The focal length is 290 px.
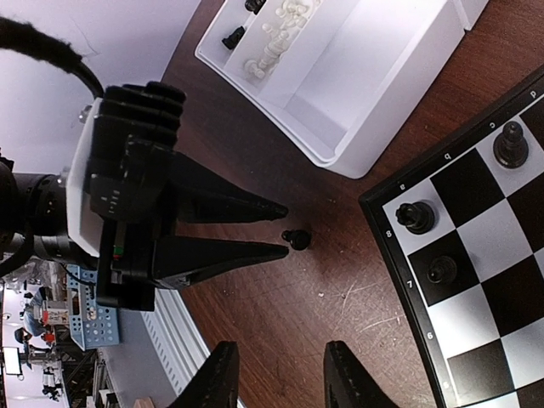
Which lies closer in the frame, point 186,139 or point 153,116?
point 153,116

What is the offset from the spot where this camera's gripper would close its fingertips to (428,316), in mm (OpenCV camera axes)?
(80, 7, 40)

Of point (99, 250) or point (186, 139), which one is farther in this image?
point (186, 139)

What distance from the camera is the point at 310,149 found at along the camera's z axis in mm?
176

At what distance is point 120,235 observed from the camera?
0.422 feet

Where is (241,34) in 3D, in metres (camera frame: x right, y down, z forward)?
(-0.042, -0.204, 0.311)

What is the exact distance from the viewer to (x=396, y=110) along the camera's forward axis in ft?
0.52

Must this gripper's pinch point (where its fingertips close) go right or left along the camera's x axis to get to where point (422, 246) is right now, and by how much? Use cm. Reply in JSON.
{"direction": "right", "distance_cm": 7.7}

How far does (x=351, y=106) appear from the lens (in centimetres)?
20.1

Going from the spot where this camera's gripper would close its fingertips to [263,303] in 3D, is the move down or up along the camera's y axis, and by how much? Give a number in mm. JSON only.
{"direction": "down", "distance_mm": 34}

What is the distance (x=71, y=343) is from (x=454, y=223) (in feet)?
12.58

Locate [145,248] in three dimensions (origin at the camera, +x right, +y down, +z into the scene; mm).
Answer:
(-63, 23, 129)

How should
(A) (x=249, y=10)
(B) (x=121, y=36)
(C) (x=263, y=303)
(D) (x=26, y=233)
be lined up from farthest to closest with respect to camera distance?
(B) (x=121, y=36), (A) (x=249, y=10), (C) (x=263, y=303), (D) (x=26, y=233)

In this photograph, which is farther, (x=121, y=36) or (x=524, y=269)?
(x=121, y=36)

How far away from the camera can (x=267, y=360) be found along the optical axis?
0.748ft

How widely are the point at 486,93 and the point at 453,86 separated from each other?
0.02 metres

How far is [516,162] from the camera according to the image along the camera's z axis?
0.10 meters

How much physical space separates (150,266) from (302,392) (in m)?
0.16

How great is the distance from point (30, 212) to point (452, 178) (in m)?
0.24

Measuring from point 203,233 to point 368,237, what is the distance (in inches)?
7.73

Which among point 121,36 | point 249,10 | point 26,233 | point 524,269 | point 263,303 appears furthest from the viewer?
point 121,36

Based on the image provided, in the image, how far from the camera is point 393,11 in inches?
7.10

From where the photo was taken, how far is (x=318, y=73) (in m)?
0.23

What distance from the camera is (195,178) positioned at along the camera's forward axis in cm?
15.3

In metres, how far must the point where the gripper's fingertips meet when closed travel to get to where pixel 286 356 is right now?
0.14

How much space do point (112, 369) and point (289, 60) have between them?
2.463 ft

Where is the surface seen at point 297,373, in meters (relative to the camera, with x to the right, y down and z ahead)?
(0.017, 0.138, 0.204)
